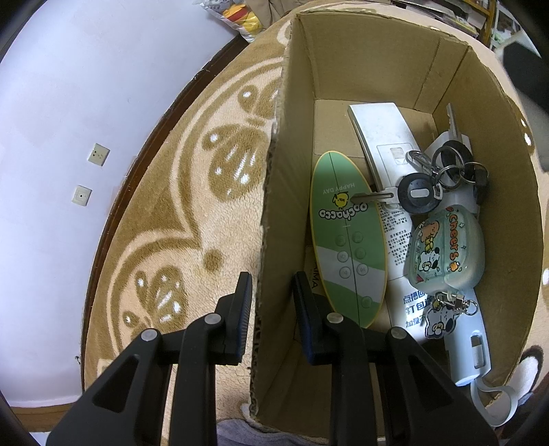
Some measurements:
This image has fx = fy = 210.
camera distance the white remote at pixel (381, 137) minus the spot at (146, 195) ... -5 inches.
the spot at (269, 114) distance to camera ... 9 inches.
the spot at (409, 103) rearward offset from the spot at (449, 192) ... 2 inches.
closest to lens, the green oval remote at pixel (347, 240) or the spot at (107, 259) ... The green oval remote at pixel (347, 240).
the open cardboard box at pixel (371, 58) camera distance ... 5 inches.
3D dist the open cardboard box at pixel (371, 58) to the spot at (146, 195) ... 12 inches.
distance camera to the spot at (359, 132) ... 6 inches.
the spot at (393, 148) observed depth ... 6 inches.
